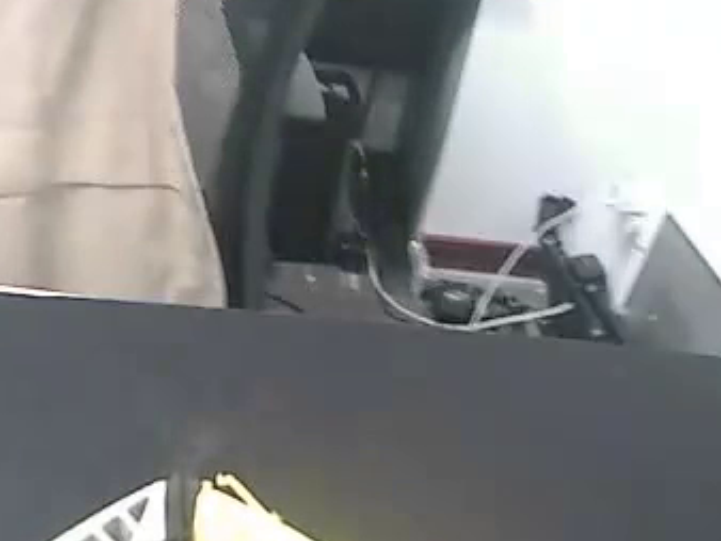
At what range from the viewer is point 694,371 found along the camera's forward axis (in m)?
0.576

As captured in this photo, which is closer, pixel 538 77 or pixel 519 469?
pixel 519 469

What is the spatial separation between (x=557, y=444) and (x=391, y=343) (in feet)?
0.337

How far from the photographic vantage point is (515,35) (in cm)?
191.5

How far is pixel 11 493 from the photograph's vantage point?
0.399m

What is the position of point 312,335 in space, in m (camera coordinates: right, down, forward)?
(-0.026, 0.036, 0.535)

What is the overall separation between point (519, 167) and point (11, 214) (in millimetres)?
1434

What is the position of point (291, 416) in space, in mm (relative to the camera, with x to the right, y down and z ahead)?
(-34, 72, 476)

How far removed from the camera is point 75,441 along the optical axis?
431mm

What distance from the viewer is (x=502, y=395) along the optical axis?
0.524 meters

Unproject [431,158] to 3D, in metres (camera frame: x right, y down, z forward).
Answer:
(0.138, -0.220, 1.968)

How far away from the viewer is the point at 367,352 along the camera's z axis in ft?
1.744

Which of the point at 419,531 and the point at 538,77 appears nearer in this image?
the point at 419,531

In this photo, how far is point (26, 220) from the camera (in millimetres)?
643

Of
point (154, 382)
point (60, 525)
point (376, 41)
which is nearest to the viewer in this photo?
point (60, 525)

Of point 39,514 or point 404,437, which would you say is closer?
point 39,514

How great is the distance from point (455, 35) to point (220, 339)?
1.430 m

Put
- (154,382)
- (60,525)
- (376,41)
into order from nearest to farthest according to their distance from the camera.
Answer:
(60,525)
(154,382)
(376,41)

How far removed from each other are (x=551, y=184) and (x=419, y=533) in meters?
1.505

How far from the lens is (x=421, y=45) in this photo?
6.125 ft

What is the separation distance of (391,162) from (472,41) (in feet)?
0.941

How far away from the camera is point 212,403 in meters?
0.471

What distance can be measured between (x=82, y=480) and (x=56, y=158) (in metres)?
0.292
